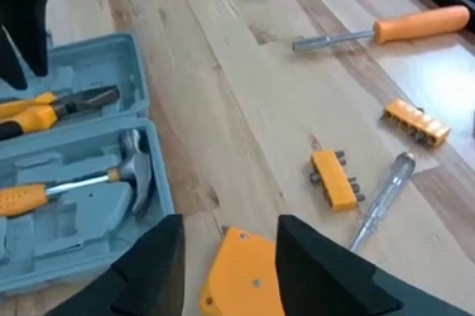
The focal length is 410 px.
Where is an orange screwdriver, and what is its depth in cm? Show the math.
Location: (445, 20)
Endpoints: (294, 47), (469, 15)
Span in the image = sqrt((469 - 294)**2 + (47 - 15)**2) = 178 px
True span ~ 16.7 cm
Distance = focal length * true span / span in the image = 410 * 16.7 / 178 = 38.5 cm
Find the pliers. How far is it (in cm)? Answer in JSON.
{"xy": [9, 119], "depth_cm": 35.0}
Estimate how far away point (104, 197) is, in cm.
29.6
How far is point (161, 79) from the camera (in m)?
0.402
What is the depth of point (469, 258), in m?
0.259
